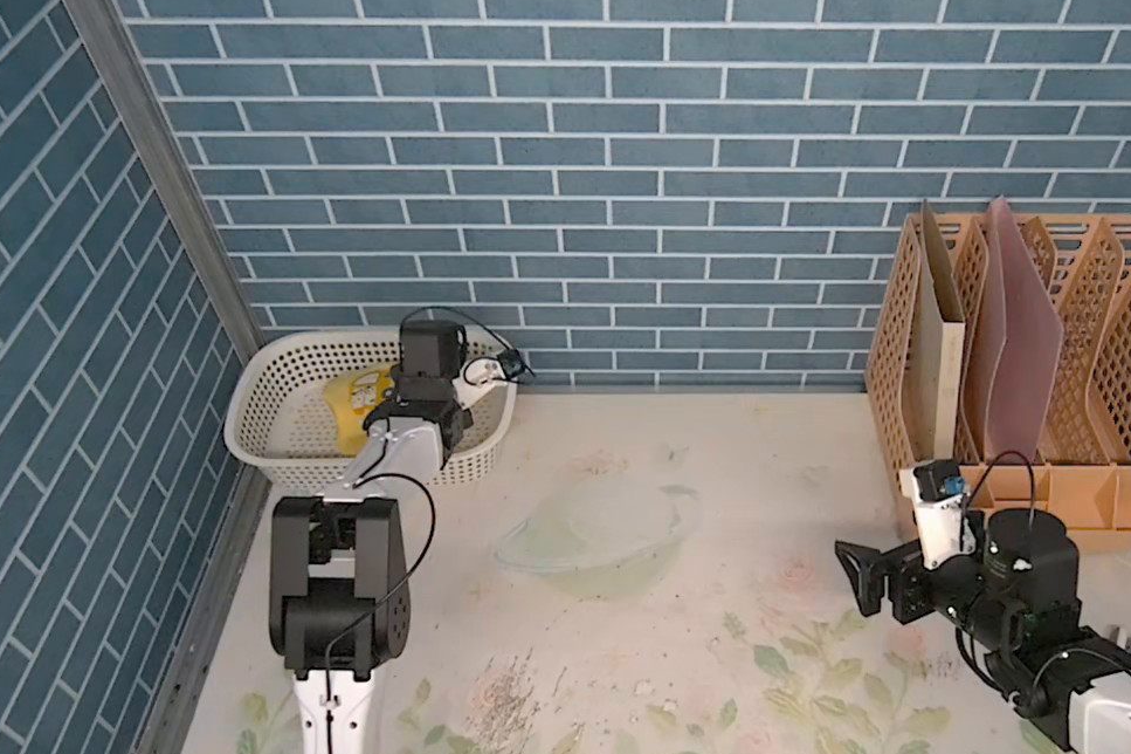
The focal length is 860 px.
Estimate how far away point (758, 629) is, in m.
0.99
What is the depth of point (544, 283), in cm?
113.1
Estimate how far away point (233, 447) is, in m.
1.05
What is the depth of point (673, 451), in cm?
116.3
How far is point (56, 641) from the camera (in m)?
0.81
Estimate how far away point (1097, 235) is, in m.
1.06
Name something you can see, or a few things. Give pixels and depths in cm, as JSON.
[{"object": "pink file folder", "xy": [1015, 330], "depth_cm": 93.7}]
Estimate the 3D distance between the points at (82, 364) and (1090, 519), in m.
1.13
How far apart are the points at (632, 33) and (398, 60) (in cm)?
24.8
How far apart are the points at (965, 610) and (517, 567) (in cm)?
53.5
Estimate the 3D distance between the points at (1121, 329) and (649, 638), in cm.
75.9
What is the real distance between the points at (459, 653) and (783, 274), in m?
0.62
